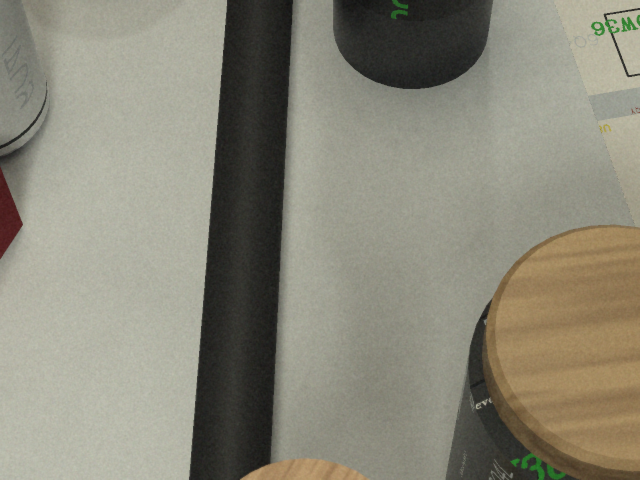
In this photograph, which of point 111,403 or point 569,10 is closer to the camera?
point 111,403

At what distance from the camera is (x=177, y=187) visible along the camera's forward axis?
19.42 inches

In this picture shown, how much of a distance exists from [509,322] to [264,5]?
0.21 meters

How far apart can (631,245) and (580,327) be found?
27 mm

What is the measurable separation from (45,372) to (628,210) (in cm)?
21.1

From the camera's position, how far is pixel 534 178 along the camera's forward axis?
493 mm

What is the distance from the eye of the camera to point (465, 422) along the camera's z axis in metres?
0.36

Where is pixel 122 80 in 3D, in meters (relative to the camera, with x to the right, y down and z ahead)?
(-0.075, -0.060, 0.518)

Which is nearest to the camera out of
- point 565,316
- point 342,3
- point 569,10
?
point 565,316

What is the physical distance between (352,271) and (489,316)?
0.15 m

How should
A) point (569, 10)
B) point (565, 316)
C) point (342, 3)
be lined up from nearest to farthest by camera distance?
point (565, 316) → point (342, 3) → point (569, 10)

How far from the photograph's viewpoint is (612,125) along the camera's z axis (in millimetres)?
504

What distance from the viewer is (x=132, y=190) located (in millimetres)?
493

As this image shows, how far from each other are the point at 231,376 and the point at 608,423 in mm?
146

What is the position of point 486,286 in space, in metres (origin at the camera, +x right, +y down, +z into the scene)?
(0.057, 0.016, 0.471)

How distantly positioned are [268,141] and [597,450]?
199 mm

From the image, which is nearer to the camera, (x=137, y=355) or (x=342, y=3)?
(x=137, y=355)

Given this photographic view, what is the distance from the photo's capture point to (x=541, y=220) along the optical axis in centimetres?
48.4

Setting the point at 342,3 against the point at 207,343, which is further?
the point at 342,3

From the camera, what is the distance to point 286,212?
0.49 metres

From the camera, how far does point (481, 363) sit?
13.50 inches

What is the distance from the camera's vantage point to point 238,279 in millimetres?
445

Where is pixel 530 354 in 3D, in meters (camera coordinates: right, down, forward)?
(0.050, 0.027, 0.325)
